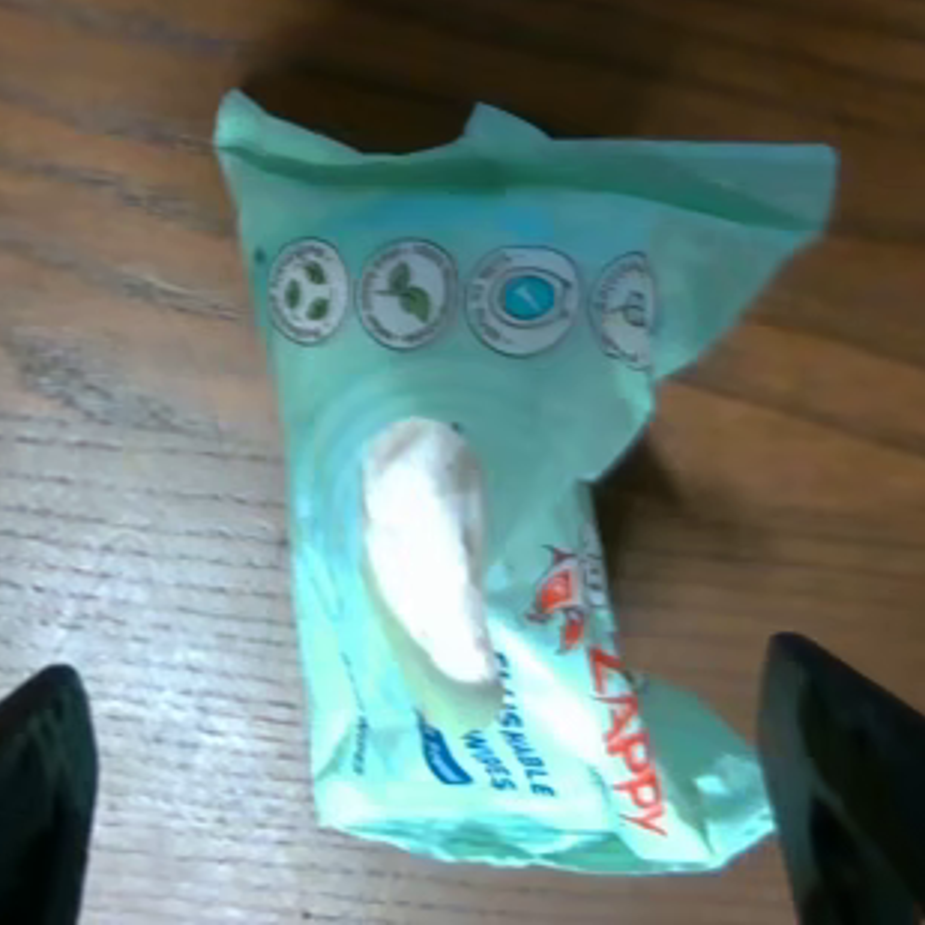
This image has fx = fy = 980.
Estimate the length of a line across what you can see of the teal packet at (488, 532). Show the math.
Physical size ≈ 10.3 cm
Edges: (456, 860), (528, 127)
Size in pixels = √((528 − 456)² + (860 − 127)²) = 737 px
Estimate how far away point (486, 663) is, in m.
0.12
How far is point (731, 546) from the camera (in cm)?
17.5
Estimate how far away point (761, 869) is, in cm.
19.2
